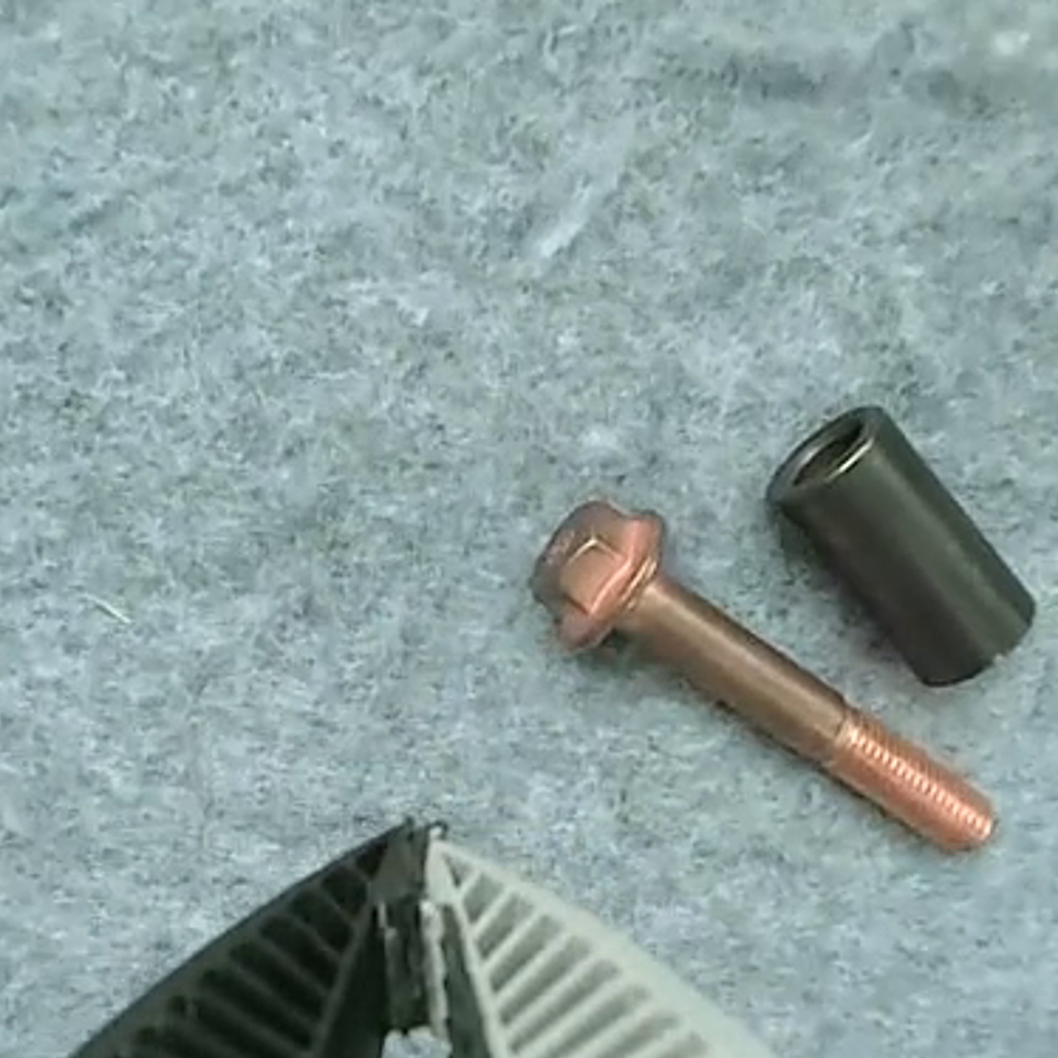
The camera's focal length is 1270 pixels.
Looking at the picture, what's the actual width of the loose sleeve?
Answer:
roughly 17 millimetres
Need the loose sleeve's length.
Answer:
roughly 37 millimetres
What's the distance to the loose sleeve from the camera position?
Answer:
roughly 158 millimetres
